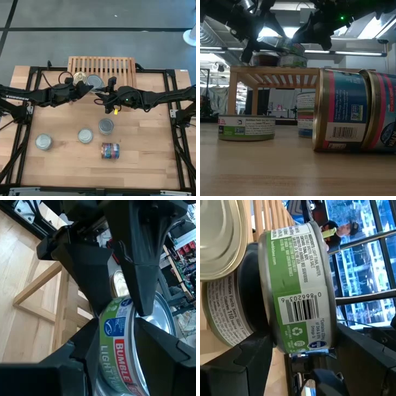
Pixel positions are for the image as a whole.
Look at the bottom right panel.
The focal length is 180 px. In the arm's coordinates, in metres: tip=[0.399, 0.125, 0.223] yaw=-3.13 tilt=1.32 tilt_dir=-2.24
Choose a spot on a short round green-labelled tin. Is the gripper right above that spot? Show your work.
Short round green-labelled tin: pixel (293, 289)
Spot straight below the gripper: (224, 339)
Error right in the picture: about -0.031 m (measured parallel to the ground, though from here the point appears right of the landing spot)
Error up in the picture: about 0.009 m
Picture right, in the arm's axes = (cos(yaw), sin(yaw)) = (cos(-3.13), sin(-3.13)) = (-1.000, -0.012)
Picture up, in the arm's axes = (-sin(yaw), cos(yaw)) = (0.012, -1.000)
Move = error right * picture right + error up * picture up = -0.031 * (-1.000, -0.012) + 0.009 * (0.012, -1.000) = (0.031, -0.009) m
Goal = tip + move = (0.399, 0.125) + (0.031, -0.009) = (0.430, 0.116) m
Length of the move = sqrt(0.031^2 + (-0.009)^2) = 0.032 m
Lined up (within 0.02 m)? 0.032 >= 0.02, so no
